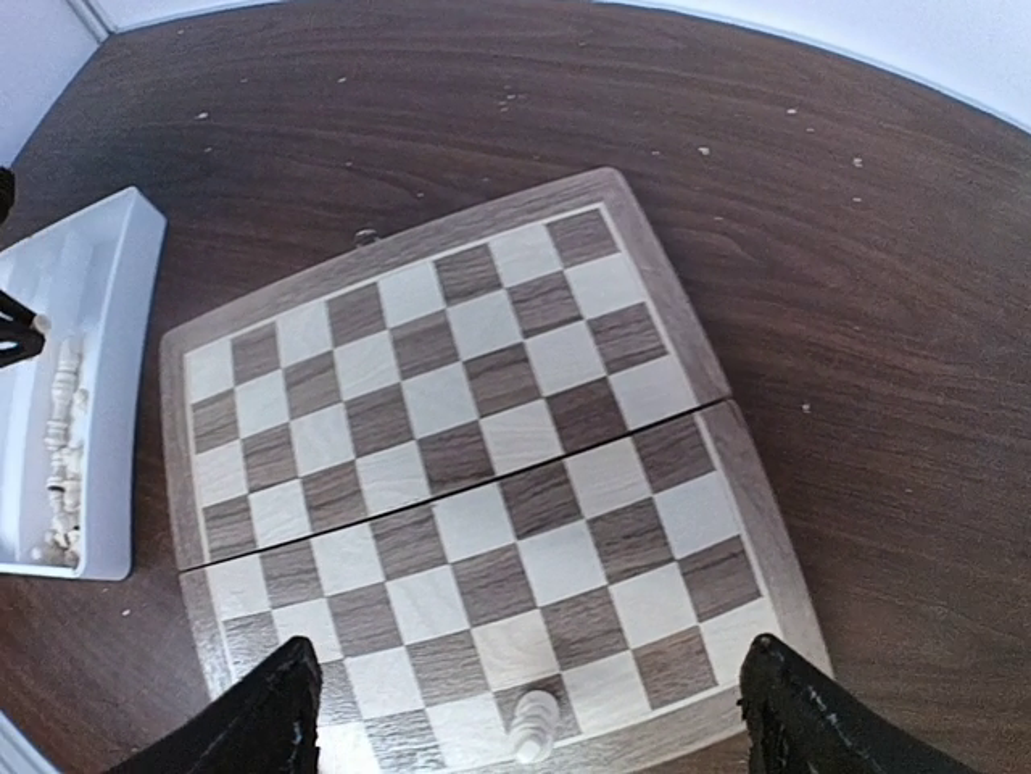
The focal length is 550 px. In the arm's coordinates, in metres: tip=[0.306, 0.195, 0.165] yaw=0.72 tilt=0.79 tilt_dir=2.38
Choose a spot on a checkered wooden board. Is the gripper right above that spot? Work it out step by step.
Checkered wooden board: at (592, 579)
Spot straight below the gripper: (560, 625)
Offset right in the image ≈ 0.014 m
Offset up in the image ≈ 0.019 m
Image right, in the arm's axes = (cos(yaw), sin(yaw)) = (cos(0.72), sin(0.72)) = (0.752, 0.659)
Image up, in the arm's axes = (-sin(yaw), cos(yaw)) = (-0.659, 0.752)
Move = offset right × image right + offset up × image up = 0.014 × (0.752, 0.659) + 0.019 × (-0.659, 0.752) = (-0.002, 0.024) m
New position = tip + move = (0.306, 0.195) + (-0.002, 0.024) = (0.304, 0.219) m
Length of the move = √((-0.002)² + 0.024²) = 0.024 m
Lined up (within 0.02 m)? 0.024 ≥ 0.02, so no
